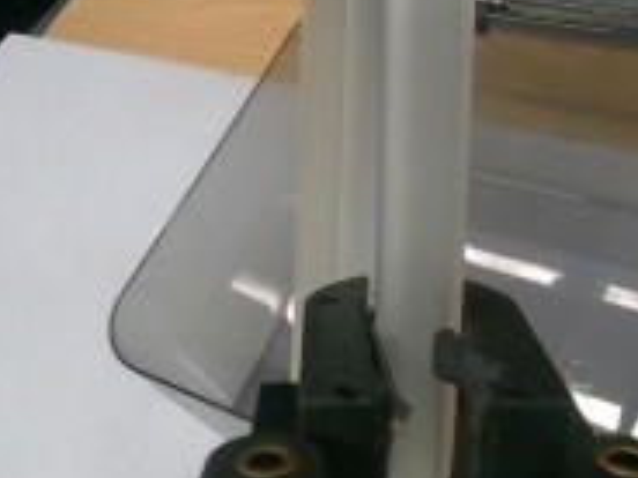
Do you think the white slab at x=400, y=150 or the spot at pixel x=195, y=268 is closer to the camera?
A: the white slab at x=400, y=150 B: the spot at pixel x=195, y=268
A

Could you estimate how far the spot at pixel x=29, y=396 is from the camera?
A: 368 mm B: 231 mm C: 586 mm
A

dist the spot at pixel x=414, y=136 to the spot at pixel x=195, y=268?
A: 82 mm B: 129 mm C: 203 mm D: 52 mm
C

How far away does the spot at pixel x=414, y=136 sit from the point where this was shot?
A: 87 mm B: 55 mm
A

